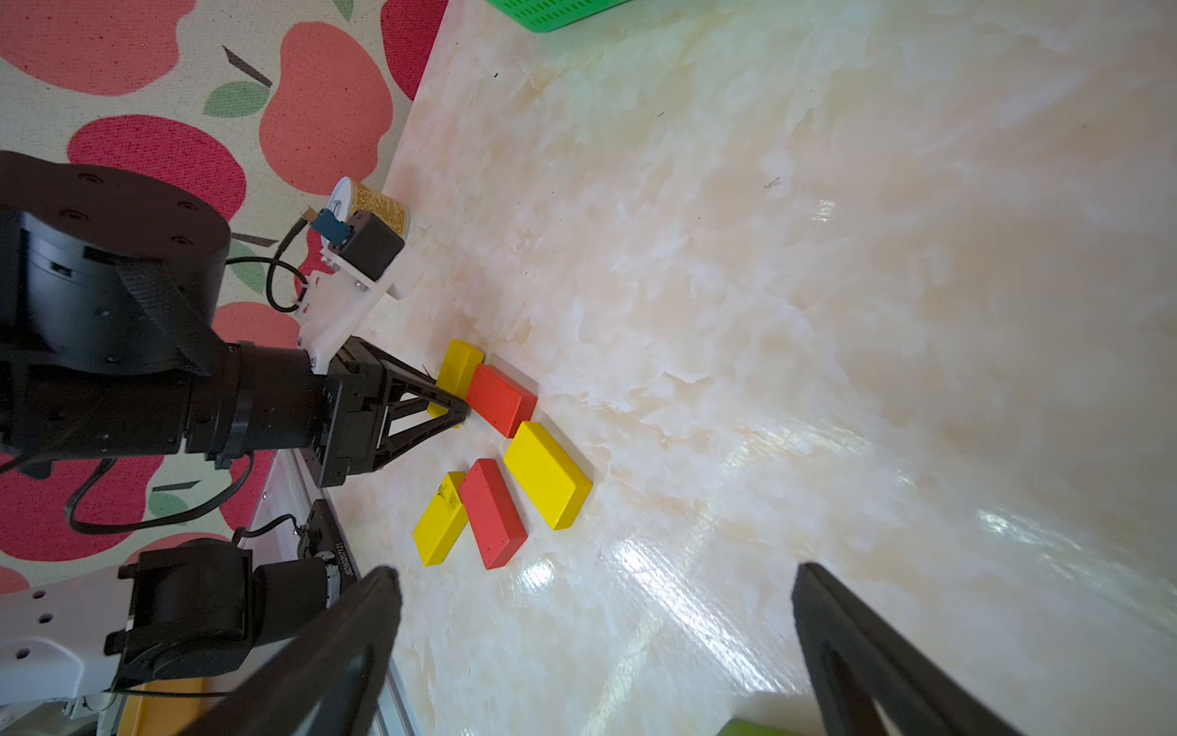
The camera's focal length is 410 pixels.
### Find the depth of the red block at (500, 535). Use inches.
10.5 inches

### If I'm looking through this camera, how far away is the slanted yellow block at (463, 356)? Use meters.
0.333 meters

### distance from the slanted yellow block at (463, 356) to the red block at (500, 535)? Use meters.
0.134 meters

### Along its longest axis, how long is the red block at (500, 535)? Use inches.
2.6 inches

